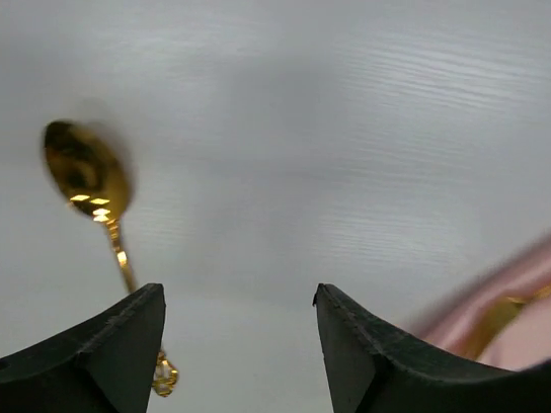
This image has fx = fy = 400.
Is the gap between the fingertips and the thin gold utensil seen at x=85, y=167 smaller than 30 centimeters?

yes

